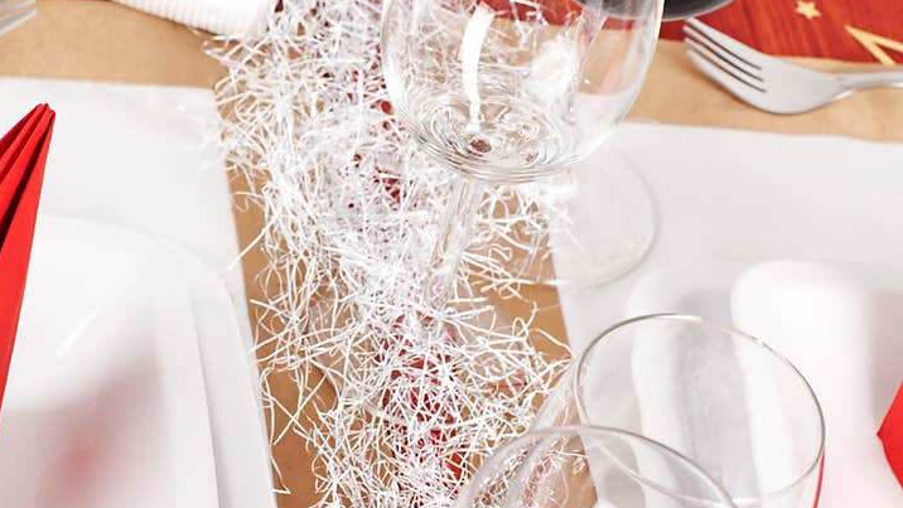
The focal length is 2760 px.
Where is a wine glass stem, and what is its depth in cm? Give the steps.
Pixel: (453, 240)
Edges: (434, 306), (471, 177)
Apparent size = sqrt((471 - 434)^2 + (306 - 177)^2) = 134 px
Real size: about 4.2 cm
Distance from the camera = focal length * real size / apparent size = 2760 * 4.2 / 134 = 86.5 cm
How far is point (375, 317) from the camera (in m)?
0.866
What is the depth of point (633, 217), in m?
0.922
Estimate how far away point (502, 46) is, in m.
0.816
